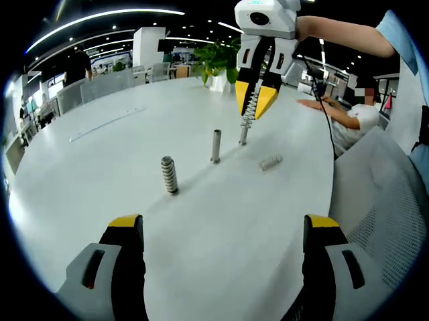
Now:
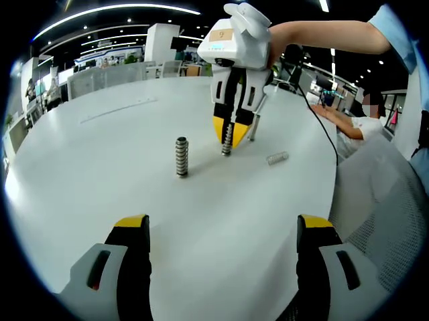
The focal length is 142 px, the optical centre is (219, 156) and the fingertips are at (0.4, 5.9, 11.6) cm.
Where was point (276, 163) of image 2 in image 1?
[270, 167]
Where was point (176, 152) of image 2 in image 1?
[163, 172]
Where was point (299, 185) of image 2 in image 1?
[296, 189]
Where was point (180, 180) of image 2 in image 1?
[172, 196]
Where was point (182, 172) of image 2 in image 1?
[172, 189]
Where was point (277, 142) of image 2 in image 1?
[271, 144]
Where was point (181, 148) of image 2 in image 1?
[168, 168]
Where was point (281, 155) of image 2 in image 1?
[274, 158]
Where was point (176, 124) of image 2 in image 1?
[167, 134]
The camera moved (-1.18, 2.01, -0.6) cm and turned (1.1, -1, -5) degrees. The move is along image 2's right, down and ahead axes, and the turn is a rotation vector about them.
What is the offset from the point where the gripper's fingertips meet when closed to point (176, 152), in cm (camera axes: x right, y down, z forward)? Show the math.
Same point in image 1: (163, 172)
Lens distortion: small
Corrected for the turn = (163, 172) rotated by (-1.1, 1, 5) degrees = (164, 170)
Parallax in y = 170 - 152 = 18 px
Pixels from centre = 170 - 156 = 14 px
Depth = (focal length × move down - pixels from centre × move ahead) / parallax = (142 × 2.01 - 14 × (-0.6)) / 18 = (285.42 - (-8.4)) / 18 = 293.82 / 18 = 16.3 cm
Right of the camera ≈ -5.1 cm
Down from the camera ≈ -0.4 cm
From the fingertips = (right, down, depth) - fingertips = (-5.1, -0.4, 16.3) - (0.4, 5.9, 11.6) = (-5.5, -6.3, 4.7) cm
Between the fingers? no
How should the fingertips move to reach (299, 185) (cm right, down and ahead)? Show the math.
Same point in image 1: (296, 189)
Lens distortion: large, but it mostly cancels out here
Corrected for the turn = (296, 189) rotated by (-1.1, 1, 5) degrees = (296, 199)
Parallax in y = 199 - 185 = 14 px
Pixels from centre = 199 - 156 = 43 px
Depth = (focal length × move down - pixels from centre × move ahead) / parallax = (142 × 2.01 - 43 × (-0.6)) / 14 = (285.42 - (-25.8)) / 14 = 311.22 / 14 = 22.2 cm
Right of the camera ≈ 14.3 cm
Down from the camera ≈ 5.2 cm
From the fingertips = (right, down, depth) - fingertips = (14.3, 5.2, 22.2) - (0.4, 5.9, 11.6) = (13.9, -0.7, 10.6) cm
Between the fingers? no
